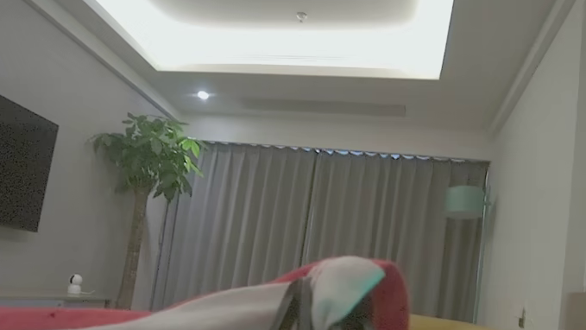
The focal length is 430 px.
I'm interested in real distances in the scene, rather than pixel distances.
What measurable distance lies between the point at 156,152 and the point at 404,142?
2.12 m

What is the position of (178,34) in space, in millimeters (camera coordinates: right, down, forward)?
(-851, -944, 3486)

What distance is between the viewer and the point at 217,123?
4.41 m

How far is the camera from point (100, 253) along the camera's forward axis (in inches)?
130.32

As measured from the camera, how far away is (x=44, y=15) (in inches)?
117.74

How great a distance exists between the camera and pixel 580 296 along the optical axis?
1.41 m

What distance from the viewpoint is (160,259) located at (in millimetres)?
4144

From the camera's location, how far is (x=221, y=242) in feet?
13.31

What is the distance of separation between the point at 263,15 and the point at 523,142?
1.86 meters

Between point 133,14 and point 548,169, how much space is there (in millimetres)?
2864

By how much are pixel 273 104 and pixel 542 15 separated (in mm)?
2374

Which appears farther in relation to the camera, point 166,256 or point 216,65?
point 166,256

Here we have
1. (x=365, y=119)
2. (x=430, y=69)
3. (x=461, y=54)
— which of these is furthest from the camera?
(x=365, y=119)

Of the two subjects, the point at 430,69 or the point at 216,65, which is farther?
the point at 216,65

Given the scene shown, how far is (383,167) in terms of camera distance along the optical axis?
3944 mm

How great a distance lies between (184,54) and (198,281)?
1972mm

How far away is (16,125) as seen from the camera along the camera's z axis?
268.1cm

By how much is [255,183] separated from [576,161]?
2.89 meters

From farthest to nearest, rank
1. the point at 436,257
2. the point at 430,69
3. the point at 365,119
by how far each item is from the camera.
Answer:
the point at 365,119, the point at 436,257, the point at 430,69

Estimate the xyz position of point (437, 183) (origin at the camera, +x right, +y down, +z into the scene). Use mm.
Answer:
(1289, 160, 3774)

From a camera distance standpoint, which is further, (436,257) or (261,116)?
(261,116)

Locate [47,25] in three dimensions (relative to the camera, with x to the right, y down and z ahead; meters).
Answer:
(-1.574, -0.874, 3.022)

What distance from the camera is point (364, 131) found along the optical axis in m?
4.04
